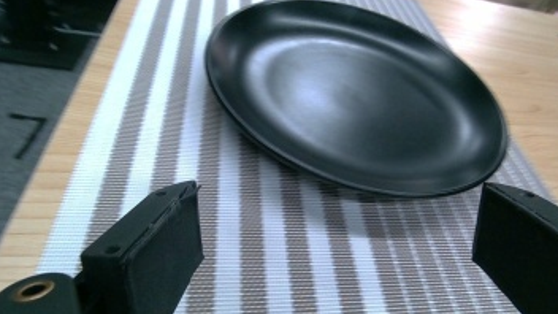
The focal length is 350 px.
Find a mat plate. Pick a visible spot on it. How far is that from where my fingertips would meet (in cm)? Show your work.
Where the fingertips would meet: pixel (336, 203), depth ≈ 11.4 cm
Mat plate: pixel (352, 92), depth ≈ 26.5 cm
Ahead = object depth − fingertip depth = 26.5 − 11.4 = 15.1 cm
Right of the fingertips ≈ 2.5 cm
Down from the fingertips ≈ -7.5 cm
Straight-line distance = √(ahead² + right² + down²) = √(15.1² + 2.5² + (-7.5)²) = 17.0 cm
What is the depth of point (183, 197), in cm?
8.5
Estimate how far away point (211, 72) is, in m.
0.199
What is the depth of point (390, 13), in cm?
38.2
